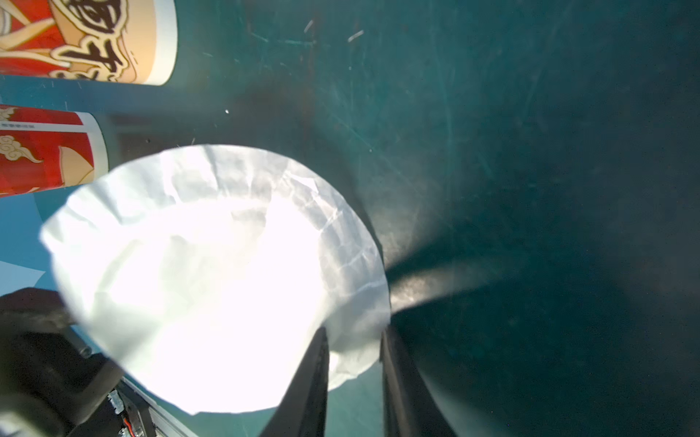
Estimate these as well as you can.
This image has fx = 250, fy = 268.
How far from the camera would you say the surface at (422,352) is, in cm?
9.2 cm
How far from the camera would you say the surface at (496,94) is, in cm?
6.6 cm
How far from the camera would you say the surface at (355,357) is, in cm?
9.9 cm
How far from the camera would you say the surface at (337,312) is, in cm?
9.9 cm
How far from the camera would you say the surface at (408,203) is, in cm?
8.4 cm
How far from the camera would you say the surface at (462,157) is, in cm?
7.3 cm
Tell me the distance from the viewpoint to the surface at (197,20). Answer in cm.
12.5 cm
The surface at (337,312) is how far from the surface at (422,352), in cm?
3.5 cm
